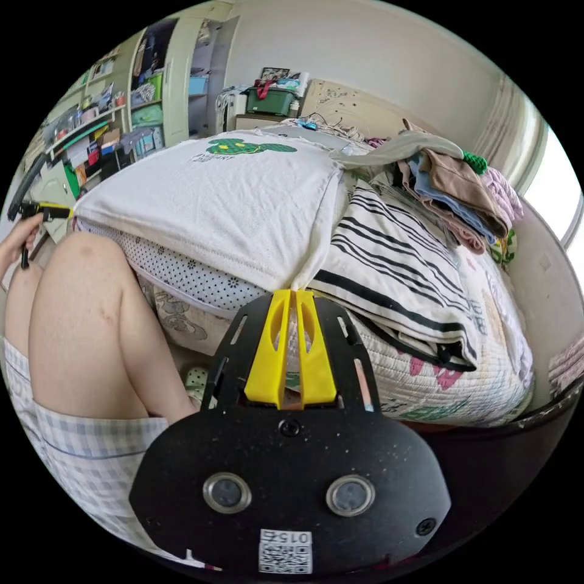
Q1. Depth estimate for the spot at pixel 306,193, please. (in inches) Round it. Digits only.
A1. 12

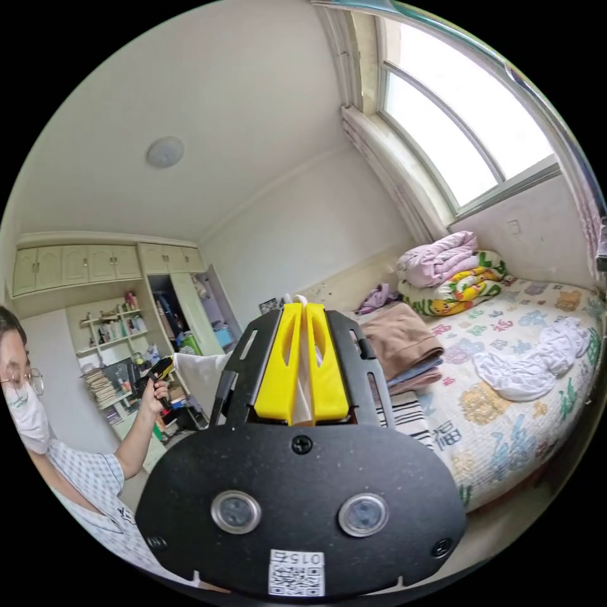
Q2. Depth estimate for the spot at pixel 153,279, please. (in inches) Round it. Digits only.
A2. 99

